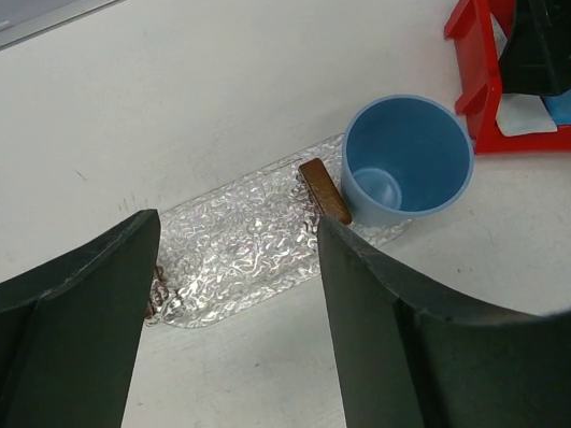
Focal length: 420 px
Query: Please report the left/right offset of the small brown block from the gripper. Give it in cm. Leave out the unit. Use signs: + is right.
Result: +6.2
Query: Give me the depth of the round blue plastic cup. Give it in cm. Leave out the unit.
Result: 36.9
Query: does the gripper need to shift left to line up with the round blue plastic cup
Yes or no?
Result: no
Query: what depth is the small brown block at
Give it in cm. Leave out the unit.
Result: 33.2
